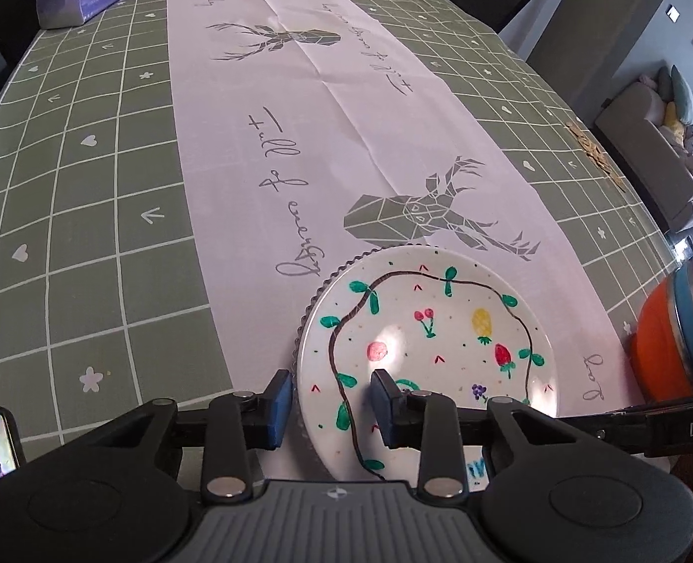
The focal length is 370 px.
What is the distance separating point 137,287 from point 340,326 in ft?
0.39

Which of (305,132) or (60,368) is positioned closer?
(60,368)

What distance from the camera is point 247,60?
12.73 inches

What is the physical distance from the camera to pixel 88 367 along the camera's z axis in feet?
0.52

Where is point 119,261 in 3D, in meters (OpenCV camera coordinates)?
(-0.135, -0.013, 0.191)

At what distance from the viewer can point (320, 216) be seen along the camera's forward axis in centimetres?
24.0

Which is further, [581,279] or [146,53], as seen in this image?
[146,53]

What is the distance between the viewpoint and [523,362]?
190 millimetres

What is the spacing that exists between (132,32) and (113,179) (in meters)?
0.28

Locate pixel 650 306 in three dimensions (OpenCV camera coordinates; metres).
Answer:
(0.252, 0.018, 0.229)

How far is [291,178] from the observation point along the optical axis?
0.825 ft

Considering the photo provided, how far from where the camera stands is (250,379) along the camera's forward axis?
179mm

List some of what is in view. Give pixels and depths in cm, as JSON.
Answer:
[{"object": "runner", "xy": [334, 124], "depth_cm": 29.4}]

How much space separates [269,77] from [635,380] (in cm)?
43.8

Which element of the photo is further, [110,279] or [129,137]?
[129,137]

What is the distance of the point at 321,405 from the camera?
0.15 m

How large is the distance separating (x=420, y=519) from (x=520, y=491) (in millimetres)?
18

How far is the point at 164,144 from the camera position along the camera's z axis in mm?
243
